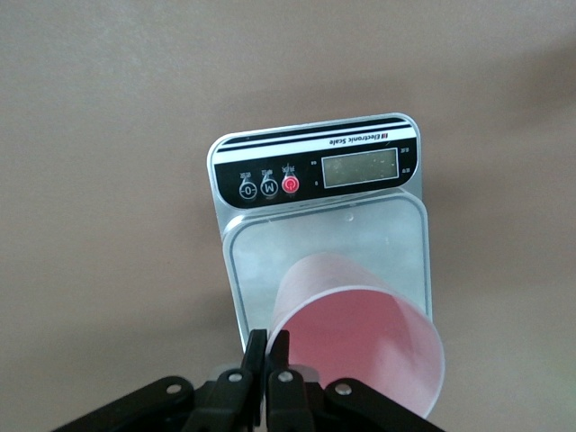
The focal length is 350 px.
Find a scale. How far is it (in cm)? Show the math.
Location: (301, 191)
Edges: (222, 242), (425, 211)
Apparent size = √((425 - 222)² + (242 - 211)²) = 205 px
True size ≈ 14.4 cm
Depth = focal length × true size / apparent size = 350 × 14.4 / 205 = 24.6 cm
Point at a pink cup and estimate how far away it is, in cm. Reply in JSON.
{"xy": [353, 328], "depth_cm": 22.1}
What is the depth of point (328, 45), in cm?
23.7
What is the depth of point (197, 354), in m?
0.289
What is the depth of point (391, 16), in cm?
23.7
